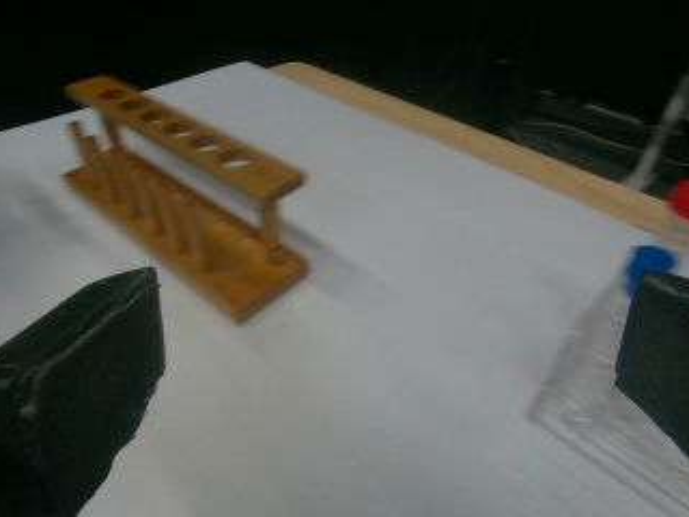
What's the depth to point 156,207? I'd say 13.2 inches.
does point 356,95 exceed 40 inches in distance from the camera no
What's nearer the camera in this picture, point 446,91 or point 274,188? Point 274,188, by the look of it.
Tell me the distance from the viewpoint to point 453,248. About 14.5 inches.
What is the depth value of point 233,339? Depth: 11.7 inches.
